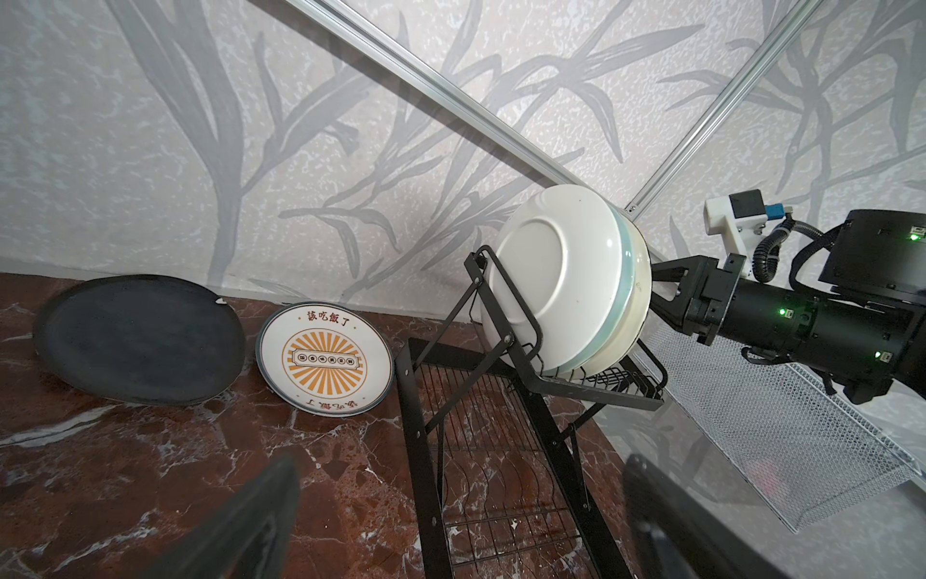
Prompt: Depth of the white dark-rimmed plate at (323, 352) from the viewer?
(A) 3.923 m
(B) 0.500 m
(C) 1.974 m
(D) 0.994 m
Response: (B) 0.500 m

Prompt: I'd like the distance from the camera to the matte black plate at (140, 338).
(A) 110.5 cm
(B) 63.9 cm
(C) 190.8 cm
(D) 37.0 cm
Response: (D) 37.0 cm

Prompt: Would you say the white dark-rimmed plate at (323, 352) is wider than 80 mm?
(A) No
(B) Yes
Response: (B) Yes

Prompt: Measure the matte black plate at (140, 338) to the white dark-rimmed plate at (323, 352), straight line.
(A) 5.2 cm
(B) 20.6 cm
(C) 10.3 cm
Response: (B) 20.6 cm

